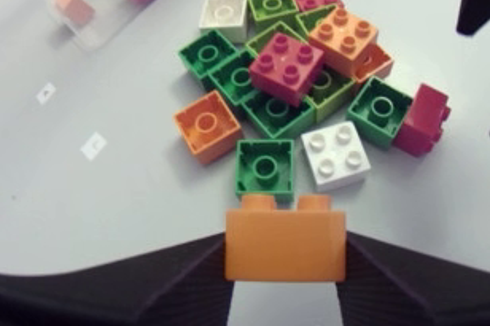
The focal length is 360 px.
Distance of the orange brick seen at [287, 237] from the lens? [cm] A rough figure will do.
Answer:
9 centimetres
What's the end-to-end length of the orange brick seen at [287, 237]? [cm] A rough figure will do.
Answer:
3 centimetres
